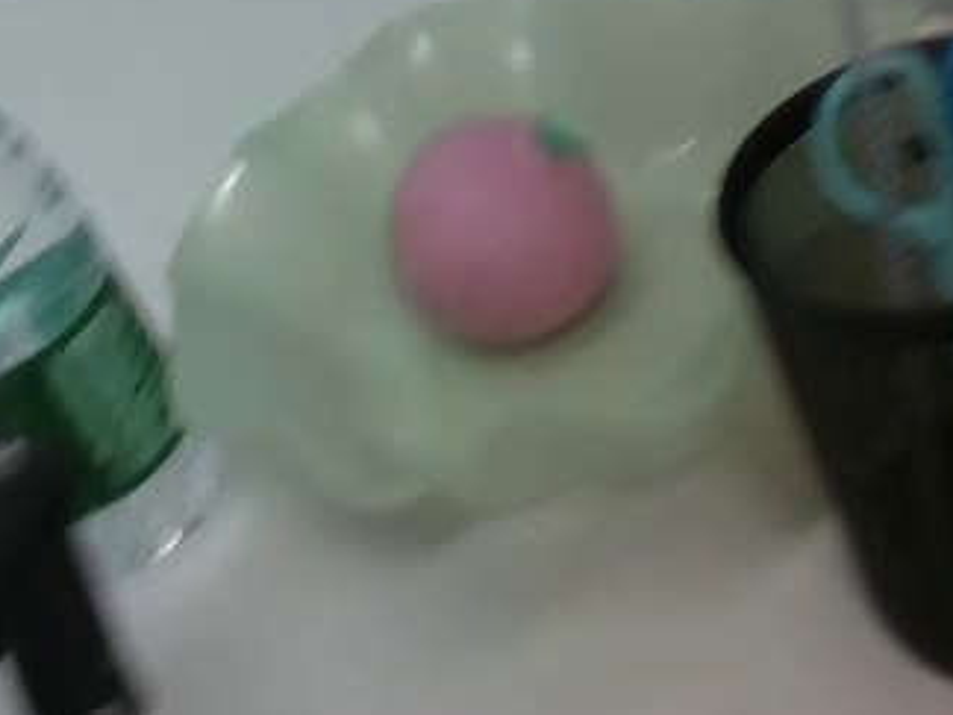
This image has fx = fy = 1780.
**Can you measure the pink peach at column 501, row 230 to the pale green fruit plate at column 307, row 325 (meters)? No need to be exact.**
0.08 m.

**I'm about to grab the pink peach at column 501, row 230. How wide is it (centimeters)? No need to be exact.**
6 cm.

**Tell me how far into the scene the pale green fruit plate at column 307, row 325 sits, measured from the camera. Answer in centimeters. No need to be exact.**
52 cm.

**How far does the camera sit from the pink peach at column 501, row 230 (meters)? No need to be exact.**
0.47 m.

